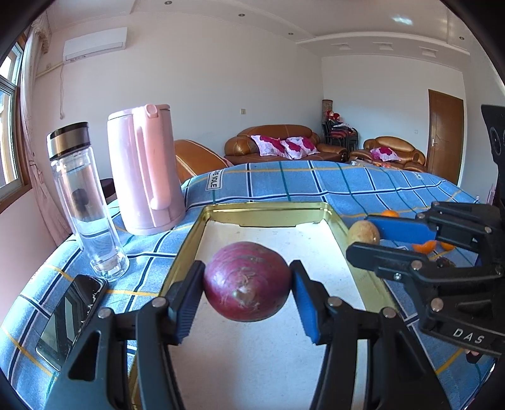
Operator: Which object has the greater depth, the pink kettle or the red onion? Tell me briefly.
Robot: The pink kettle lies farther out.
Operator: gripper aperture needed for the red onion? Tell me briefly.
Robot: My estimate is 47 millimetres.
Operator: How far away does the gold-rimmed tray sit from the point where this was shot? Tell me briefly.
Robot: Around 294 millimetres.
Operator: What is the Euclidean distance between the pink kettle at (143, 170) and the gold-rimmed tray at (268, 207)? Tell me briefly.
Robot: Somewhere around 201 millimetres.
